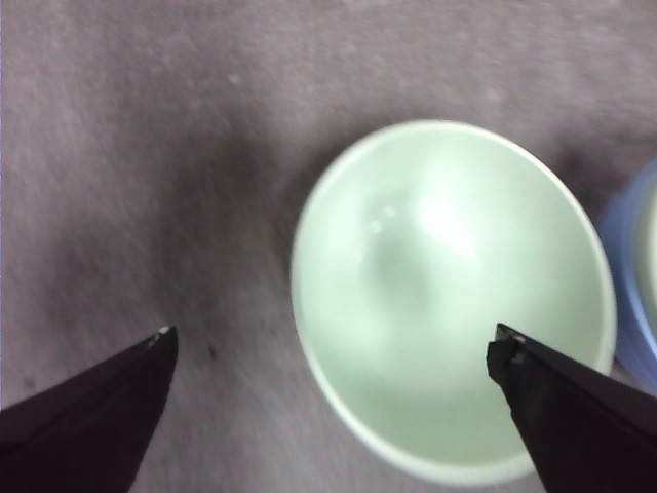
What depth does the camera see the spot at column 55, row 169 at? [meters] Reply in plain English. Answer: The camera sees the spot at column 55, row 169 at a depth of 0.218m.
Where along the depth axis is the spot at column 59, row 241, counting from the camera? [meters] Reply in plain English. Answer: The camera depth at the spot at column 59, row 241 is 0.211m.
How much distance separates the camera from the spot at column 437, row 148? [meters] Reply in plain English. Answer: The distance from the camera to the spot at column 437, row 148 is 0.215m.
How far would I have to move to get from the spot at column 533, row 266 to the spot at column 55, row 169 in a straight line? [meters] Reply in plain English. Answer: The vector from the spot at column 533, row 266 to the spot at column 55, row 169 has a length of 0.231m.
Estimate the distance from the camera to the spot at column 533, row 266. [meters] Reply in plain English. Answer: The spot at column 533, row 266 sits 0.228m from the camera.
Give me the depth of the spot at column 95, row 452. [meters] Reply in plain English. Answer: The distance from the camera to the spot at column 95, row 452 comes out to 0.094m.
